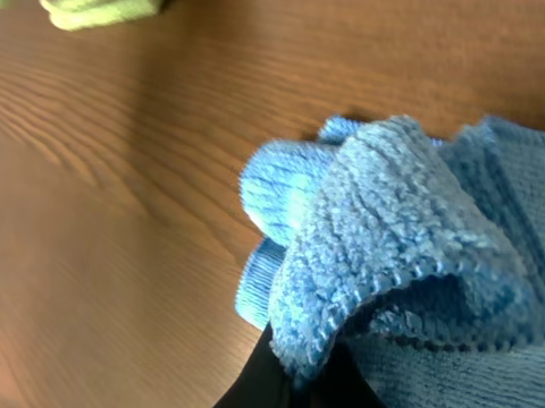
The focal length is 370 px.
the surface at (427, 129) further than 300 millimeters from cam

no

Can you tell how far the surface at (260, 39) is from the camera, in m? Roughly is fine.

0.25 meters

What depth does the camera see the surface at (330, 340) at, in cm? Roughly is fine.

7 centimeters

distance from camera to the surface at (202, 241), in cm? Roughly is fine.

24 centimeters

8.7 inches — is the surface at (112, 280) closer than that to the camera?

no

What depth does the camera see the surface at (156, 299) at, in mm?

252 millimeters

